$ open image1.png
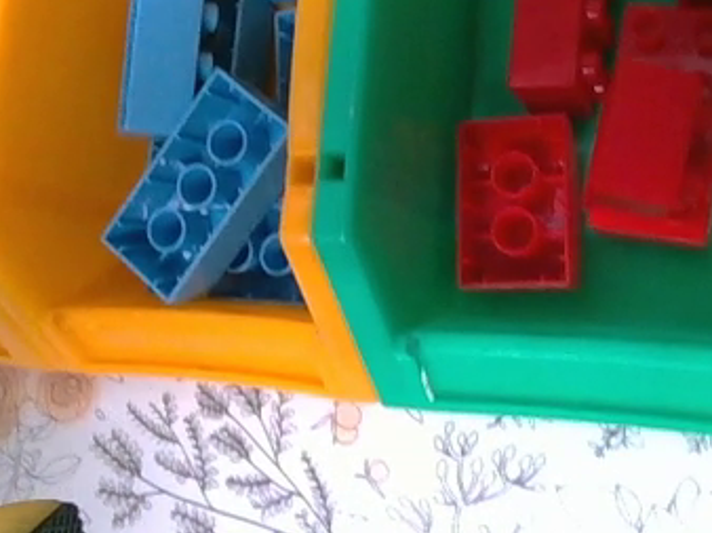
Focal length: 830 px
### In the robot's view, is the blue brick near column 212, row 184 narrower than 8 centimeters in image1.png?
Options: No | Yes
Yes

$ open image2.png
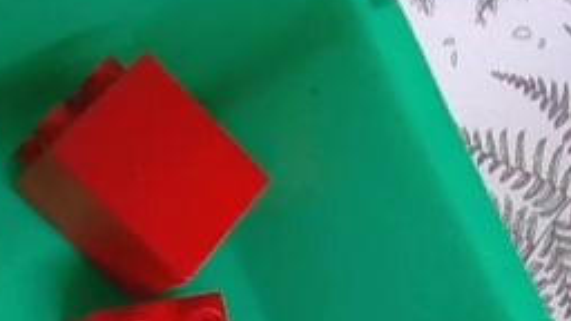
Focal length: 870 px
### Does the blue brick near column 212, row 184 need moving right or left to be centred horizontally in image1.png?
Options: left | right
right

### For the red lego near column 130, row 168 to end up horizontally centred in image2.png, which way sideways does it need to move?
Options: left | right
right

